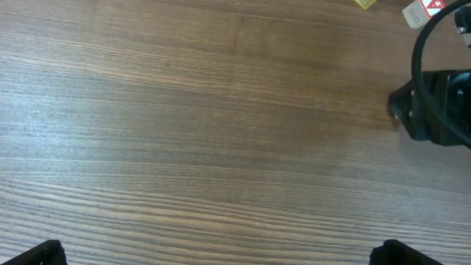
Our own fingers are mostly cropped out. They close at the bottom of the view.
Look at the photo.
You're looking through the wrist camera. How would you move to aim straight at the cube at <428, 4>, in metres? Roughly is fine. Reply in plain English. -> That's 0.25 m to the right and 0.05 m up.
how far in front of the tool tip is the cube at <428, 4>, along the approach
Use metres. Roughly is fine. Reply in plain English. -> 0.36 m or so.
